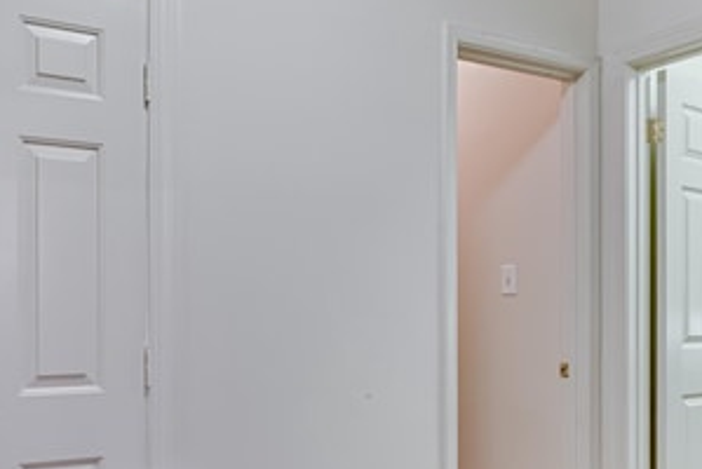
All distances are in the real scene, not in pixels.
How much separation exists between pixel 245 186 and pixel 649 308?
5.00 feet

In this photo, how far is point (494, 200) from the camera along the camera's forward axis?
3.23 m

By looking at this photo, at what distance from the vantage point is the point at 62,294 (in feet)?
5.89

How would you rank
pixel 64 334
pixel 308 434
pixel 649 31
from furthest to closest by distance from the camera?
pixel 649 31, pixel 308 434, pixel 64 334

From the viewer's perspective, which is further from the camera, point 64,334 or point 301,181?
point 301,181

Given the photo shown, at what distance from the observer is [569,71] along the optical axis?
281 centimetres

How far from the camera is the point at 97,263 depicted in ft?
6.06

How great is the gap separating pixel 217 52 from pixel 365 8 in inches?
20.2

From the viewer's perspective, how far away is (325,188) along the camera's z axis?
7.27ft

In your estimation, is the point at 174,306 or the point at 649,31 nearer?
the point at 174,306

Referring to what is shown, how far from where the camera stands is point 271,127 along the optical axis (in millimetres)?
2135

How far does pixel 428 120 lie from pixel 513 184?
2.67 ft

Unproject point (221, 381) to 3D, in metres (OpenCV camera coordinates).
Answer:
(-0.34, 0.39, 1.99)

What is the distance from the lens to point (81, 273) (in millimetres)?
1824

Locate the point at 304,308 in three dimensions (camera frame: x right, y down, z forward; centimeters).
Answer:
(-14, 21, 215)

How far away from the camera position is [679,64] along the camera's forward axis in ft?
9.36

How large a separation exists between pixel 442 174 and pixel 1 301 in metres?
1.35

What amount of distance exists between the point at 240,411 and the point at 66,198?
27.7 inches

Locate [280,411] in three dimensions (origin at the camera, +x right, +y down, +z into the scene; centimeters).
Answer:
(-20, 49, 208)

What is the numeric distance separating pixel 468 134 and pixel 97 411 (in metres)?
2.13

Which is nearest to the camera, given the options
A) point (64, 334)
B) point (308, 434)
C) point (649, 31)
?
point (64, 334)

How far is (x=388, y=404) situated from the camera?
7.49 ft

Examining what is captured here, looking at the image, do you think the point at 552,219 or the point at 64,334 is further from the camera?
the point at 552,219
